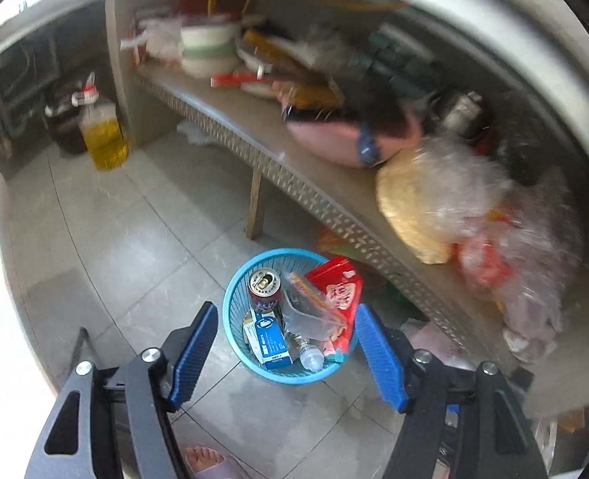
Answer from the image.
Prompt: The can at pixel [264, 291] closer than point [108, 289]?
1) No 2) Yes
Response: 2)

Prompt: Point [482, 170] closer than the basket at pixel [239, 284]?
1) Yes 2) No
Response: 1)

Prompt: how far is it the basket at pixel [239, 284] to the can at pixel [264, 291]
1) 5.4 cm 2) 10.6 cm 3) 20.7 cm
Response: 1)

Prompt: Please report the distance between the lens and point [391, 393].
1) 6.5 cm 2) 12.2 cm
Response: 1)

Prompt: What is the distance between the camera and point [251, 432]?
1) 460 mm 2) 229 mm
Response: 1)

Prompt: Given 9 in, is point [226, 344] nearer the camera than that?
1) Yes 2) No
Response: 2)

